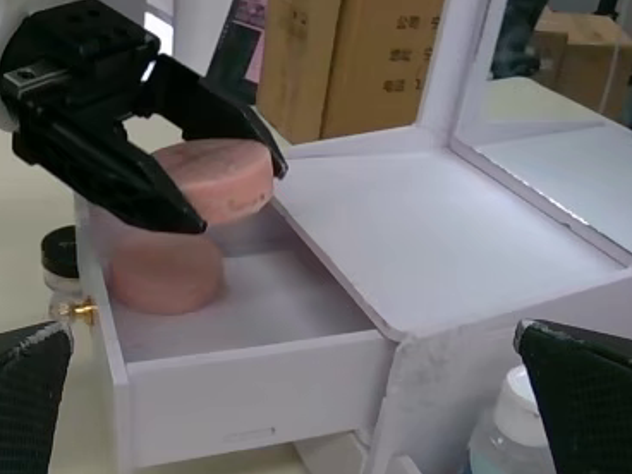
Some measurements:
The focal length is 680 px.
Query: Need to know the nearer one: the surface at 492,19 or the surface at 330,419.
Result: The surface at 330,419
Query: Compare the depth of the surface at 308,206 and the surface at 358,86; which is closer to the camera?
Result: The surface at 308,206
Query: What distance is the surface at 514,189 from the camera at? Measure in centimeters.
Result: 35.8 centimeters
Query: i need the depth for the surface at 486,313
Measure in centimeters.
Result: 25.5 centimeters
Query: depth from camera for the surface at 117,392
Measure in centimeters.
Result: 20.9 centimeters
Query: What's the straight distance from the surface at 330,419 over to the surface at 358,86? Measure in centimeters.
Result: 45.0 centimeters
Query: How far apart are the surface at 492,19 and the surface at 486,313 in real space, point to point? Measure in centimeters.
Result: 18.5 centimeters
